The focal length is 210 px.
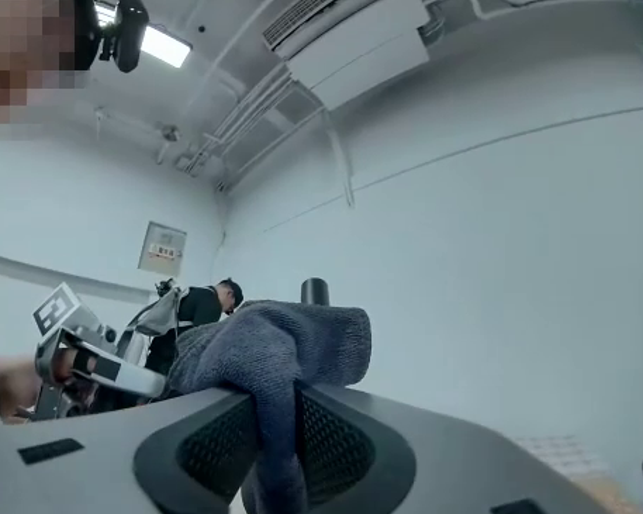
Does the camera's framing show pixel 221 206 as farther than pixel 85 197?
Yes

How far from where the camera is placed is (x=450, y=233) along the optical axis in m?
1.069

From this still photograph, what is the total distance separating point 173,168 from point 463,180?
9.569 ft

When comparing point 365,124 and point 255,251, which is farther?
point 255,251

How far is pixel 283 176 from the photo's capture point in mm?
2113

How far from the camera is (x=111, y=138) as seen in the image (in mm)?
1548

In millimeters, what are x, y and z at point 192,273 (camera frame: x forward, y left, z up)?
(2220, 1534, -186)

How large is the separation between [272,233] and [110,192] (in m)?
1.854

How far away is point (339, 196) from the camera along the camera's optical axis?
1593 millimetres

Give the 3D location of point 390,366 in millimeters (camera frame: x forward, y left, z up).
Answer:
(1043, -383, -567)

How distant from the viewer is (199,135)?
6.834ft

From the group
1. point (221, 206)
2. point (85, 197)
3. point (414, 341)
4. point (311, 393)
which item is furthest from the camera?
point (221, 206)

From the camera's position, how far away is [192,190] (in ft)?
7.749

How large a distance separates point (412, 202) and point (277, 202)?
127.8cm

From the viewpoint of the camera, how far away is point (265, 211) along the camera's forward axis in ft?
7.021

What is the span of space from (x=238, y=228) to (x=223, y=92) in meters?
1.509

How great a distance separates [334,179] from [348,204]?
0.980ft

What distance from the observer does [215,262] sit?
249.0 cm

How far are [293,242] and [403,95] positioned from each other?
1493 mm

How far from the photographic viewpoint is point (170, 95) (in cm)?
154.3

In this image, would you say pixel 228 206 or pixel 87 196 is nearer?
pixel 87 196

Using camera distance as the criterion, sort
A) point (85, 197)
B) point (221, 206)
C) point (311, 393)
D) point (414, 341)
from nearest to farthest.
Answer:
1. point (311, 393)
2. point (414, 341)
3. point (85, 197)
4. point (221, 206)

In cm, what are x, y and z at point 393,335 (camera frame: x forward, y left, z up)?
(109.3, -39.4, -41.1)
